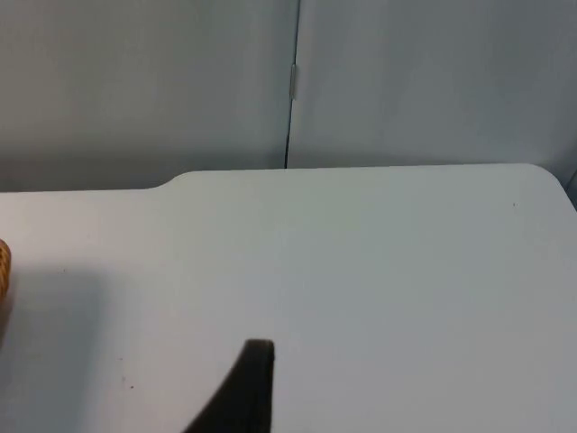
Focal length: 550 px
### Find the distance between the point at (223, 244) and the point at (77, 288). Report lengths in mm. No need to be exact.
153

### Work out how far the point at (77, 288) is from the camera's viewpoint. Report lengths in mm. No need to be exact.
555

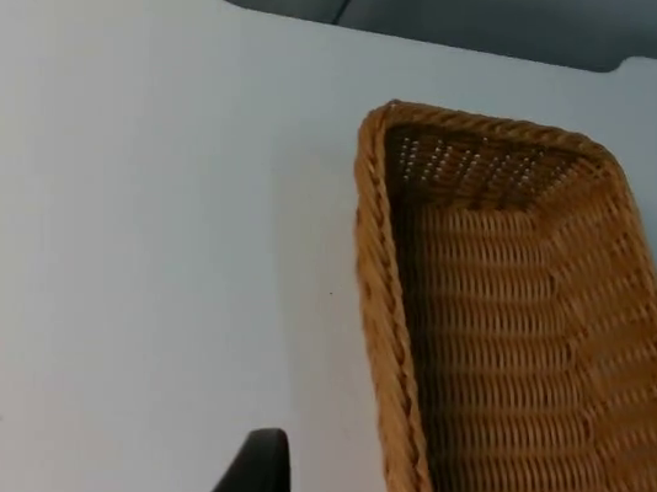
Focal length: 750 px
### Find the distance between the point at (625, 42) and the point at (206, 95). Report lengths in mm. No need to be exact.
390

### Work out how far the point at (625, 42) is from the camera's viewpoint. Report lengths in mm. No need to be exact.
665

